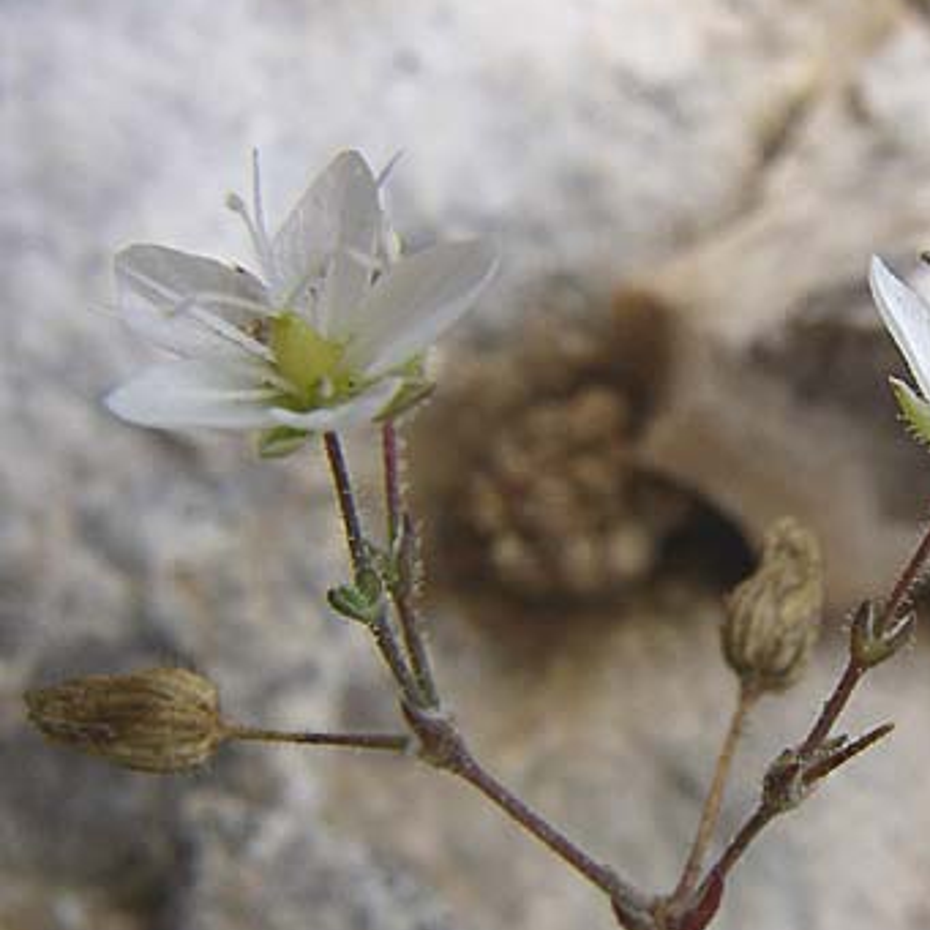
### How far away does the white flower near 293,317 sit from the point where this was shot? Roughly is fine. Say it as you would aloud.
Nine centimetres.

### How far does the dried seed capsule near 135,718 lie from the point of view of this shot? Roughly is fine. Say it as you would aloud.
Nine centimetres.

